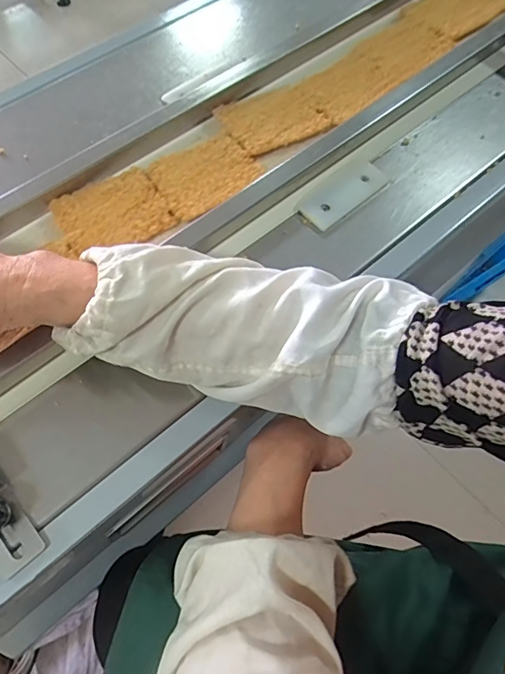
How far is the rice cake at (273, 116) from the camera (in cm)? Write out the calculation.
Opposite edges: (225, 133), (313, 102)
Real span: about 8.6 cm
Span in pixels = sqrt((313 - 225)^2 + (133 - 102)^2) = 93 px
Focal length: about 480 px
Depth = focal length * real span / span in pixels = 480 * 8.6 / 93 = 44.4 cm
